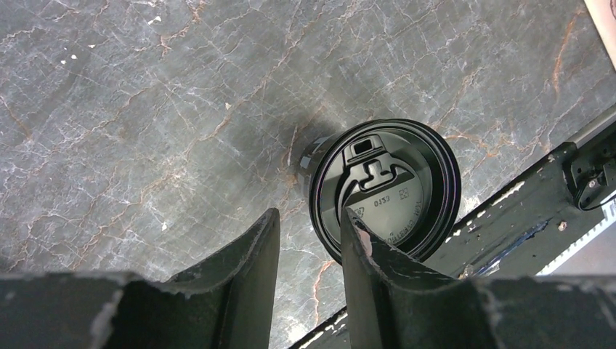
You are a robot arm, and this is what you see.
At what distance from the camera does point x=523, y=237 appear?
0.347 m
At what distance from the camera does point x=92, y=31 appear?
0.209 m
At what distance from the camera does point x=8, y=174 appear?
0.210 m
At what distance from the camera does point x=405, y=268 appear?
0.079 m
